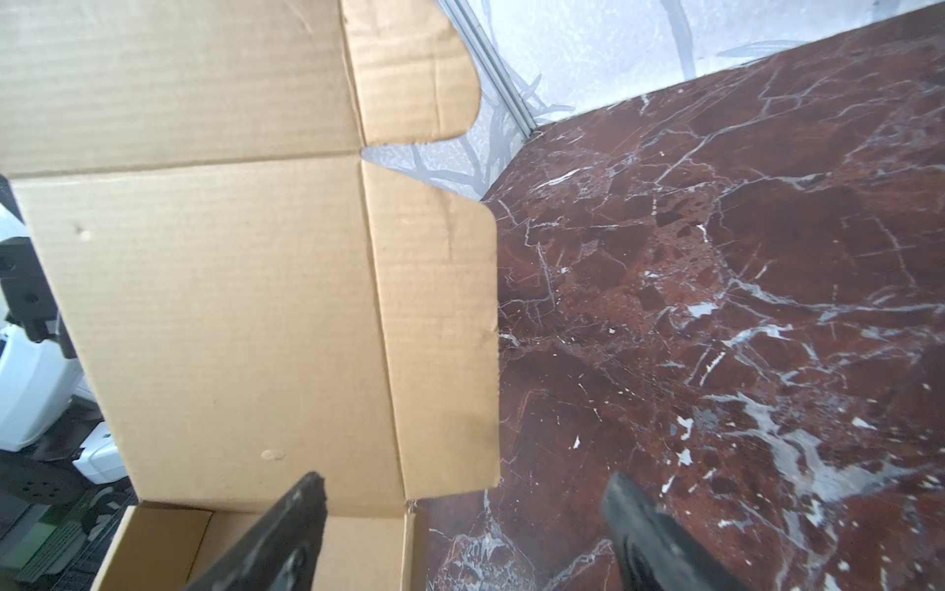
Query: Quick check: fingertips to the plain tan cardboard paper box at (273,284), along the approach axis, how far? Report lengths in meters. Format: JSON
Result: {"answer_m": 0.063}
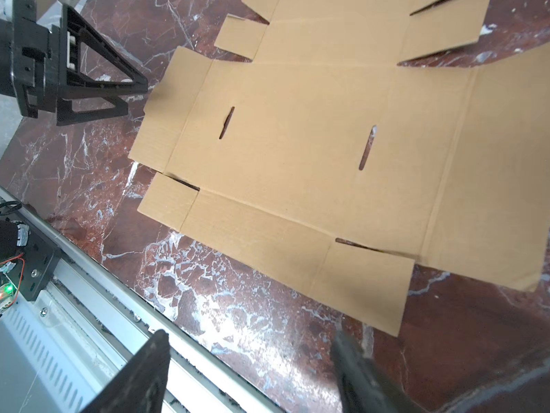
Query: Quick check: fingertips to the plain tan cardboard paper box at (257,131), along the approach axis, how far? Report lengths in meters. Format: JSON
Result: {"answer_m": 0.188}
